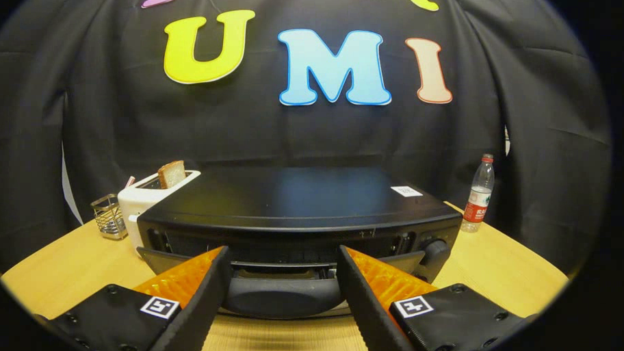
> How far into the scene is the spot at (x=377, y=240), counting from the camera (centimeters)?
around 19 cm
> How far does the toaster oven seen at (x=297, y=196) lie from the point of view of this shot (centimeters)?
around 26 cm
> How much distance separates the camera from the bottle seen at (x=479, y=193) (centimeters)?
around 44 cm
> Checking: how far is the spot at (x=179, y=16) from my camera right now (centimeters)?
around 49 cm
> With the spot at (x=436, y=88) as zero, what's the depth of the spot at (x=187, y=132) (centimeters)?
around -9 cm
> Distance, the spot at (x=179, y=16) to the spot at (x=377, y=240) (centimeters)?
around 93 cm
